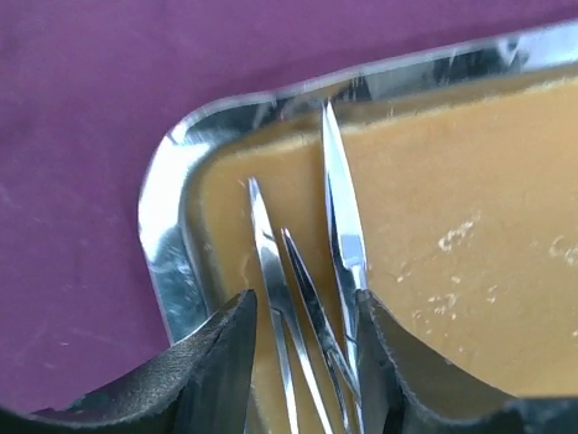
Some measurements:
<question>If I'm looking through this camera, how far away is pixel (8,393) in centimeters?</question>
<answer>16.8 centimetres</answer>
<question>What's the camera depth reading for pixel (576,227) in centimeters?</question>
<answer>16.7 centimetres</answer>
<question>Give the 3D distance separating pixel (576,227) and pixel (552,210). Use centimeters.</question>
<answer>1.2 centimetres</answer>
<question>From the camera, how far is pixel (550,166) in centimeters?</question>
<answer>16.2 centimetres</answer>
